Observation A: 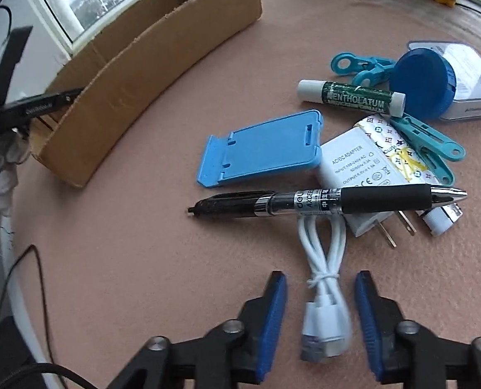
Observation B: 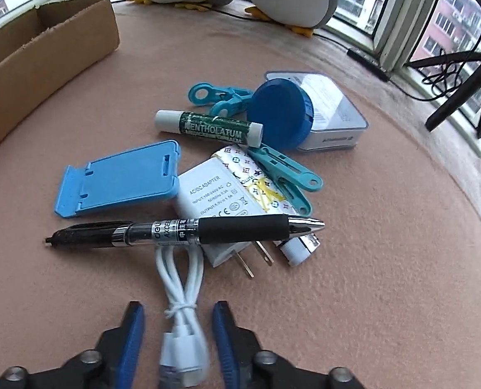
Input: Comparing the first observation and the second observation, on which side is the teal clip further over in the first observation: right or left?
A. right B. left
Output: A
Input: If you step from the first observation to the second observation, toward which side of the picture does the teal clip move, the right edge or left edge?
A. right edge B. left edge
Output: B
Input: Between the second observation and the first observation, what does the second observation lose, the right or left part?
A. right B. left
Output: B
